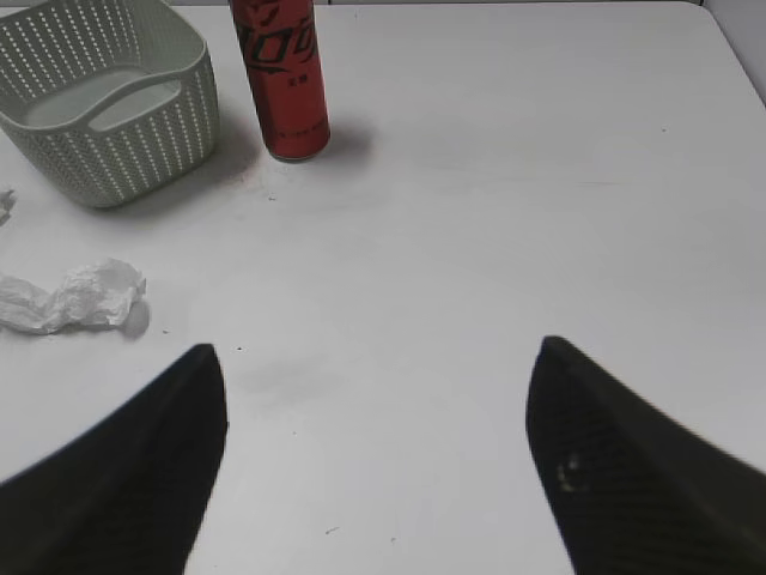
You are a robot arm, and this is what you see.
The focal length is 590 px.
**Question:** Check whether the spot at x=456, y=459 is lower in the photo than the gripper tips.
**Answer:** Yes.

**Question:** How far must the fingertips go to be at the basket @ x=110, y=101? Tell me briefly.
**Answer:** Something like 34 cm.

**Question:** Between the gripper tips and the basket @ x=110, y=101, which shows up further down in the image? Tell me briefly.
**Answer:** The gripper tips are further down in the image.

